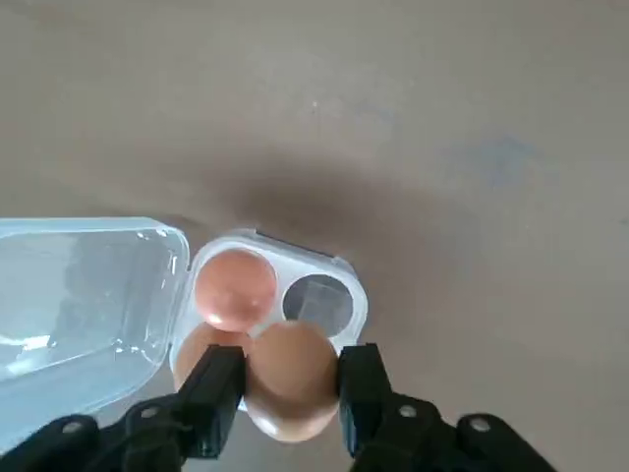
1. Can you measure the spot at (544,127) to the spot at (320,87)?
a) 20.5cm b) 13.4cm
b)
2. How distant is the spot at (174,238) from the spot at (401,334)?
a) 9.6cm b) 5.9cm c) 15.8cm d) 25.9cm
c)
3. Give the 3D distance separating the spot at (555,183) and the spot at (212,234).
a) 10.2cm b) 21.5cm
b)
4. distance camera the spot at (555,183)
a) 41.7cm b) 23.1cm
b)
5. Of the spot at (212,234) and the spot at (174,238), which sits deeper in the scene?
a) the spot at (212,234) b) the spot at (174,238)
a)
6. ok so the spot at (401,334) and the spot at (320,87), which one is further away from the camera in this shot
a) the spot at (401,334) b) the spot at (320,87)
a)
7. How much distance separates the camera from the spot at (451,308)?
a) 25.2cm b) 13.9cm c) 45.7cm
a)
